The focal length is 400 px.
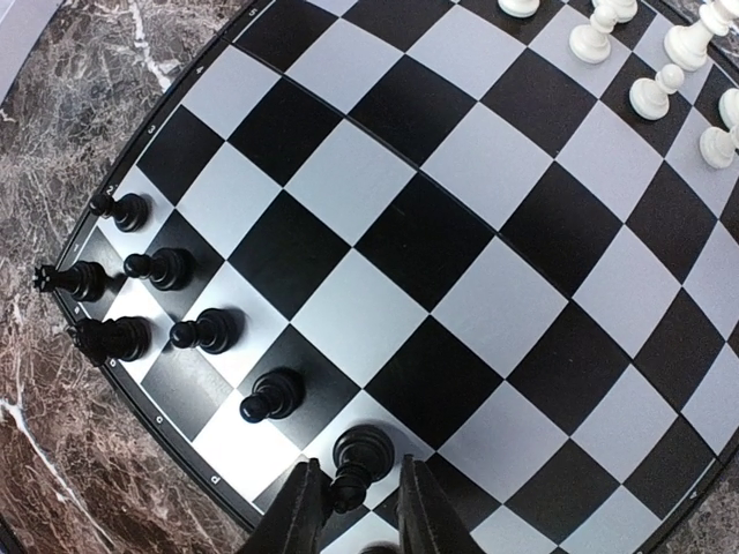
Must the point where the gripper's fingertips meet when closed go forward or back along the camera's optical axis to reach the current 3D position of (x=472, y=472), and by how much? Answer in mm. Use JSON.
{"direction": "forward", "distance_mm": 21}

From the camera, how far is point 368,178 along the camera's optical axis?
12.4cm

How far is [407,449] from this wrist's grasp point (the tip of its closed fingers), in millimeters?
29

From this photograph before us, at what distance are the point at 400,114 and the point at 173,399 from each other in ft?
0.428

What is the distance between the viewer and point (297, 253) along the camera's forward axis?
0.127 m

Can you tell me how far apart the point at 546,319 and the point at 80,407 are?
0.216 metres

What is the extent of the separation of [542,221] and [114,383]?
171mm

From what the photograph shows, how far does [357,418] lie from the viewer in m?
0.121

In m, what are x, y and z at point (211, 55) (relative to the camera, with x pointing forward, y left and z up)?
(0.139, 0.061, 0.092)

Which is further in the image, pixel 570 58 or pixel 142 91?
pixel 142 91

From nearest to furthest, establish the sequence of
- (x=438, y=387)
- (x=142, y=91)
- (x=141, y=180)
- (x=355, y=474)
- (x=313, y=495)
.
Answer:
(x=313, y=495) < (x=355, y=474) < (x=438, y=387) < (x=141, y=180) < (x=142, y=91)

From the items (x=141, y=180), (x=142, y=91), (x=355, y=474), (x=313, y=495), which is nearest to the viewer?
(x=313, y=495)

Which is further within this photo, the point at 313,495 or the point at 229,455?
the point at 229,455

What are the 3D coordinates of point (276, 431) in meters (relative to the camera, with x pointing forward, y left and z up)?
(0.126, 0.028, -0.052)

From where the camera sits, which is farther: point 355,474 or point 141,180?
point 141,180

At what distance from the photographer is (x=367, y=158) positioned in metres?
0.124

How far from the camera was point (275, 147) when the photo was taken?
0.130 metres

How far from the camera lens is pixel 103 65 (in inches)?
6.73

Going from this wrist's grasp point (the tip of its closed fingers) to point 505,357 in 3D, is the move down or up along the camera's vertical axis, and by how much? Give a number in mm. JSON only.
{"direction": "up", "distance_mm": 28}

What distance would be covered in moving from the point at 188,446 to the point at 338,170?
115 millimetres

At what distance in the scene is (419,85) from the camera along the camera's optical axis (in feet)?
0.402

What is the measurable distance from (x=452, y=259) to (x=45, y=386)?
0.723 feet

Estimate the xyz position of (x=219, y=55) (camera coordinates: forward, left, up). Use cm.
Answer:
(13.8, 5.7, 9.0)

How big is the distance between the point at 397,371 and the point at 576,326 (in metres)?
0.059

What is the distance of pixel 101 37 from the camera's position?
17.4cm

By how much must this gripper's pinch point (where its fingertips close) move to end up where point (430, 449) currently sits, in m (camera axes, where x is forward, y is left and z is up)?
(0.023, -0.022, -0.003)

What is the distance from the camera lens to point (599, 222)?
0.363 ft
